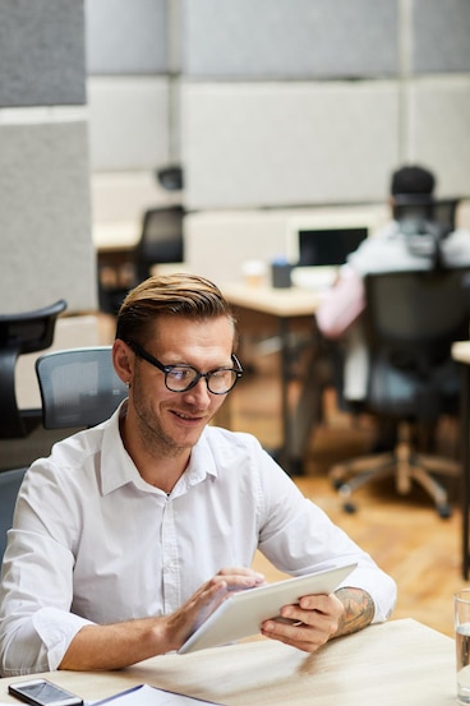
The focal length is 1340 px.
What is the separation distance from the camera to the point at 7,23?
3676 millimetres

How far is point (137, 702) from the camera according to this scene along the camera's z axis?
1.66 metres

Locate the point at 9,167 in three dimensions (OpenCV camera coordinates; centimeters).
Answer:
(-63, -52, 375)

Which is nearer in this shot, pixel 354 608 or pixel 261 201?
pixel 354 608

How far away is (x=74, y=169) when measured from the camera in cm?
383

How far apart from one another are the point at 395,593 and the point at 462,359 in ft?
7.62

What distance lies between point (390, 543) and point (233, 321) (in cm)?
282

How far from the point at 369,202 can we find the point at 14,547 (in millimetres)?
4642

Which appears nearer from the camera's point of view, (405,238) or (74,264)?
(74,264)

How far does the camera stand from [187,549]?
6.72ft

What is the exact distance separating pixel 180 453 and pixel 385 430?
3.71 metres

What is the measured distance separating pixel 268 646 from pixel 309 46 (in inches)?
179

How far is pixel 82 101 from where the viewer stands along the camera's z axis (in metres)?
3.82

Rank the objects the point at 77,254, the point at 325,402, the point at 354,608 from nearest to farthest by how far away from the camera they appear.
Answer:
the point at 354,608 → the point at 77,254 → the point at 325,402

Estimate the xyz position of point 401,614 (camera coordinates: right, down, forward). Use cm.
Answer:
(49, 77, 394)

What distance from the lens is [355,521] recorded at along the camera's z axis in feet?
16.3

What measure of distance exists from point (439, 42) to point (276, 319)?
176 centimetres

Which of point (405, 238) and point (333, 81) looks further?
point (333, 81)

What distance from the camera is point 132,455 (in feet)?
6.66

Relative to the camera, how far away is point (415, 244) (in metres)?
5.07

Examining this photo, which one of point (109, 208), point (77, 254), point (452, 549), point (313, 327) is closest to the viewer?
point (77, 254)

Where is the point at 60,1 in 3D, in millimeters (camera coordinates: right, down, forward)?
(-483, -973, 3725)

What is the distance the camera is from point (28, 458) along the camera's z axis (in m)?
2.64
